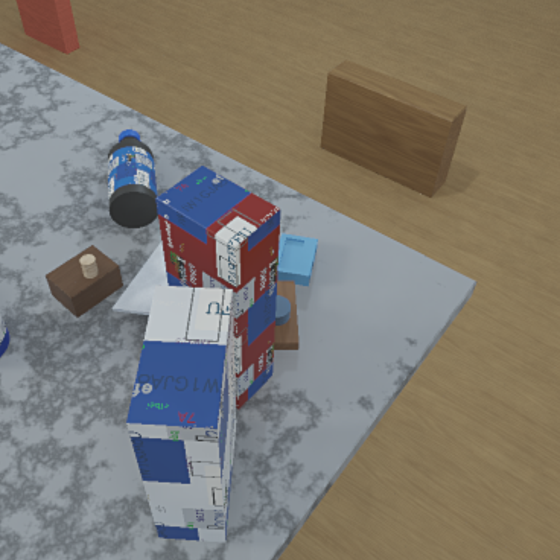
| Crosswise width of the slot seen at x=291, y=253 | 2.3 cm |
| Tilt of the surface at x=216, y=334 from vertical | 90° |
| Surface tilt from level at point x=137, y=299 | 19° |
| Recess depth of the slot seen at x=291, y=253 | 0.4 cm |
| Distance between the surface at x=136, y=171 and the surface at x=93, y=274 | 16.2 cm |
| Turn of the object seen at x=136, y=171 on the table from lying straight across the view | 79° |
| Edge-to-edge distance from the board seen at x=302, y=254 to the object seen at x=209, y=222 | 10.4 cm |
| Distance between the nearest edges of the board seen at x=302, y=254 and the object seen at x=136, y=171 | 15.8 cm |
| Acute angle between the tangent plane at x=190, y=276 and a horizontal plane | 90° |
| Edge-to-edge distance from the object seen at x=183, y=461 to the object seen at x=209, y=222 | 1.4 cm |
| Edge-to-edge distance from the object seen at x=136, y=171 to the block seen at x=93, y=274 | 6.0 cm |
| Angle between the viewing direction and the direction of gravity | 41° |
